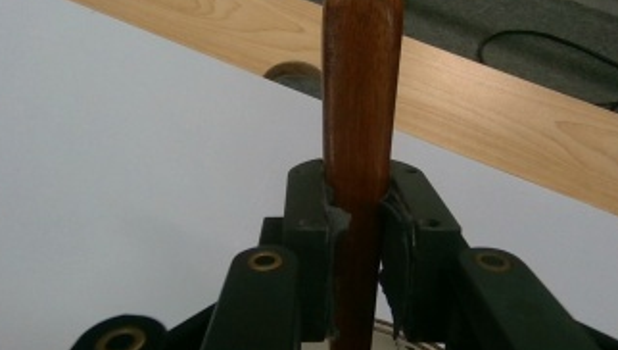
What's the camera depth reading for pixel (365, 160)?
I'd estimate 8.7 cm.
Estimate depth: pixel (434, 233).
Somewhere near 7.6 cm.
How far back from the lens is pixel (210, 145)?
About 24.9 cm from the camera.
